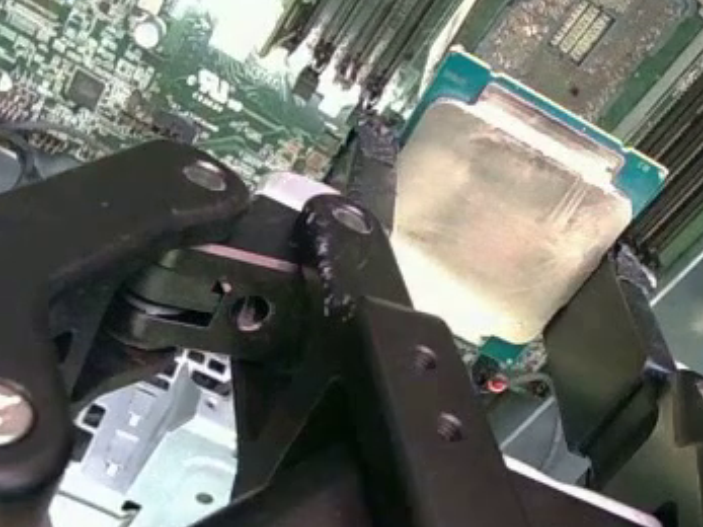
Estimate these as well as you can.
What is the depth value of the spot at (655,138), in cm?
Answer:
approx. 27.8 centimeters
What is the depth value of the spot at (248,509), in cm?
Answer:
approx. 7.0 centimeters
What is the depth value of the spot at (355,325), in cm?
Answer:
approx. 8.8 centimeters
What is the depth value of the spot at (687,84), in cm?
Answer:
approx. 26.7 centimeters
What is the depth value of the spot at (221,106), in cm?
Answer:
approx. 29.2 centimeters
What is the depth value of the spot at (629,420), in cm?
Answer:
approx. 12.0 centimeters
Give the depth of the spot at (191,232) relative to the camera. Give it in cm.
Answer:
approx. 9.9 centimeters
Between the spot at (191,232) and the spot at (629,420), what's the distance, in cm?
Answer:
approx. 7.1 centimeters
